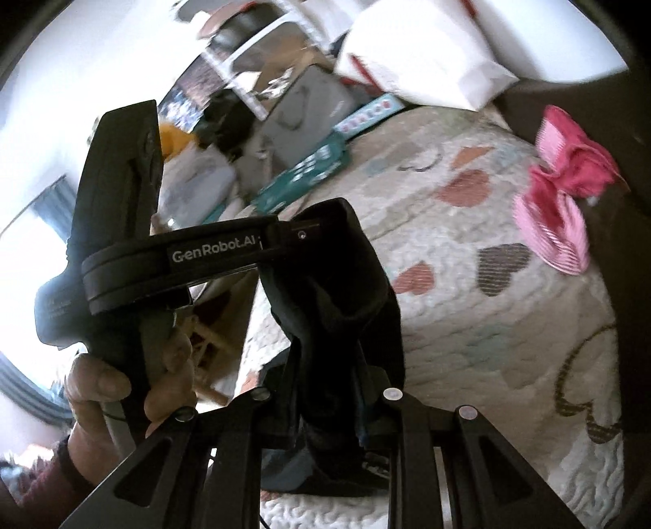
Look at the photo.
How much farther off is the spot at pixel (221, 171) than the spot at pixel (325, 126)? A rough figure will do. 18 centimeters
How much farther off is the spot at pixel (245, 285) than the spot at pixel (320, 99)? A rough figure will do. 86 centimeters
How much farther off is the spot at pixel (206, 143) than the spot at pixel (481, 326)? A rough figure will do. 73 centimeters
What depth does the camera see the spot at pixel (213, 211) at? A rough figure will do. 84 centimeters
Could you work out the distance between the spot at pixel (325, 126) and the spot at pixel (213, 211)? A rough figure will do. 50 centimeters
